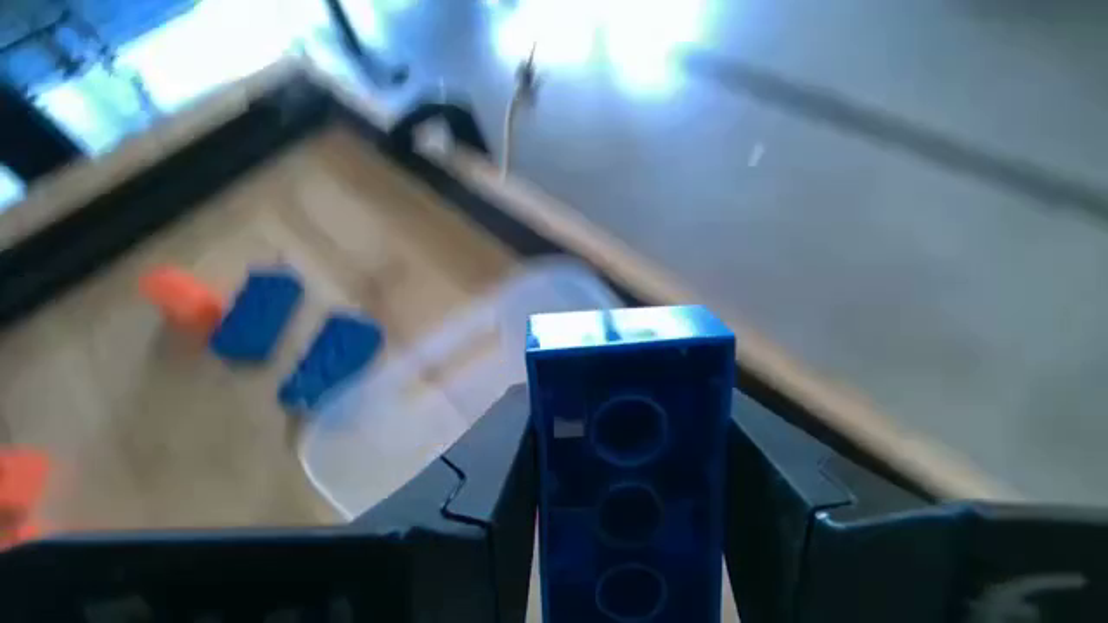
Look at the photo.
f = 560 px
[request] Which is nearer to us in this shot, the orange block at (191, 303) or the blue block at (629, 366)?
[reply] blue block
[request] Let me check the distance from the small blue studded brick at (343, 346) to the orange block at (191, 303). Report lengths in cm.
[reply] 12.1
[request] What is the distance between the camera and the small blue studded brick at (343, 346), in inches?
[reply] 12.7
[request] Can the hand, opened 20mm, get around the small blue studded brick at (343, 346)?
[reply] no
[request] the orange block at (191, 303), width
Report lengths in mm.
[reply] 31
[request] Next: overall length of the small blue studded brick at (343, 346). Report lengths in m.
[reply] 0.062
